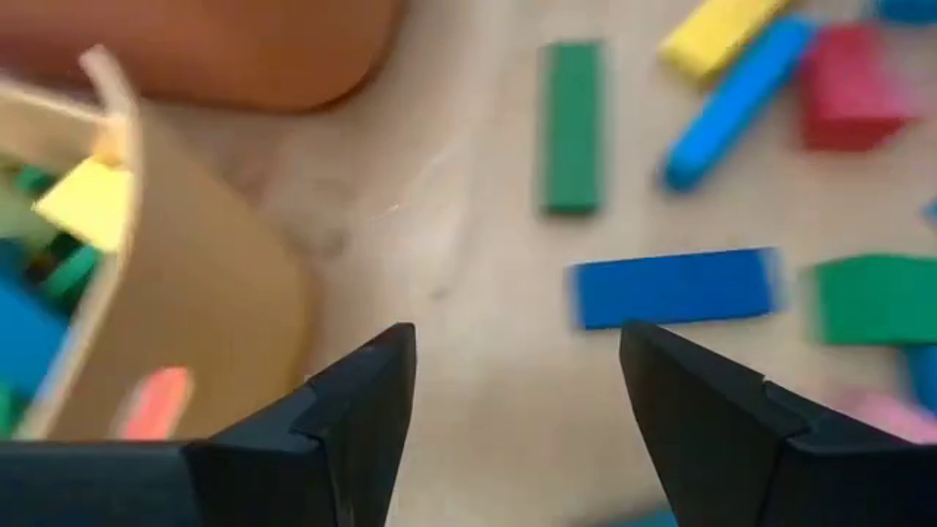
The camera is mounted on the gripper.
Jaw opening for the blue bar?

1.0 in

Guess the length of the blue bar.

2.9 in

